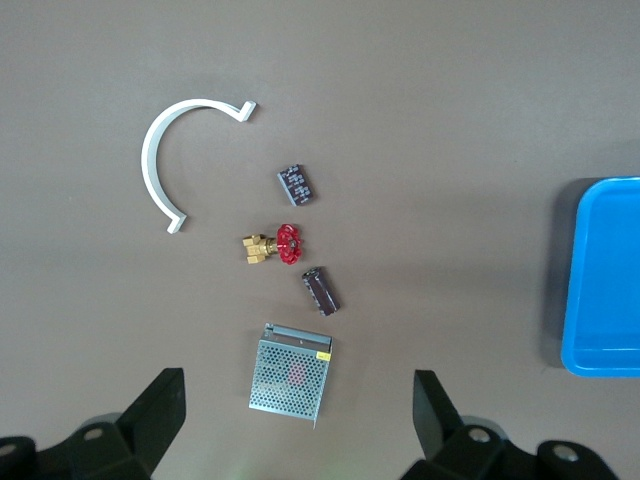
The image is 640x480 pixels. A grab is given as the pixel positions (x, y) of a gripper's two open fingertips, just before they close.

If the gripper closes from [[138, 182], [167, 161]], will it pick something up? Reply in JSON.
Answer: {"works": true}

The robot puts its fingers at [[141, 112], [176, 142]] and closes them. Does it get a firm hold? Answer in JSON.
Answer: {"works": true}

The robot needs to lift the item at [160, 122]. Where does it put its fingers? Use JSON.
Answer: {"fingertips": [[148, 121], [168, 136]]}

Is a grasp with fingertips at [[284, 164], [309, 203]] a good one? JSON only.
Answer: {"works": true}

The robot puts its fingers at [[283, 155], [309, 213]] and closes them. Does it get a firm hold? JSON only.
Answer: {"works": true}

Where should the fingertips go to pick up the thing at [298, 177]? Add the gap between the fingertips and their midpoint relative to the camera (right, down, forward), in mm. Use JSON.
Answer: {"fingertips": [[280, 192], [313, 176]], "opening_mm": 48, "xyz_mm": [-34, -77, 500]}

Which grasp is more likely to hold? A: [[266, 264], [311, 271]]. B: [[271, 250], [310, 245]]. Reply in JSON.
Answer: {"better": "B", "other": "slips"}

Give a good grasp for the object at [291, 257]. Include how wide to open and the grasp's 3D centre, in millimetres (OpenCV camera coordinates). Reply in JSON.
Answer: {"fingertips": [[273, 245], [305, 240]], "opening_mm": 43, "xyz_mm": [-44, -2, 509]}

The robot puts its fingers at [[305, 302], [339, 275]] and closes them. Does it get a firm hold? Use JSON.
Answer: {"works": true}

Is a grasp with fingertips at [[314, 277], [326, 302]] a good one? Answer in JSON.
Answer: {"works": false, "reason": "too_narrow"}

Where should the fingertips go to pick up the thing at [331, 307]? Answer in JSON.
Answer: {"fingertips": [[307, 295], [336, 282]]}

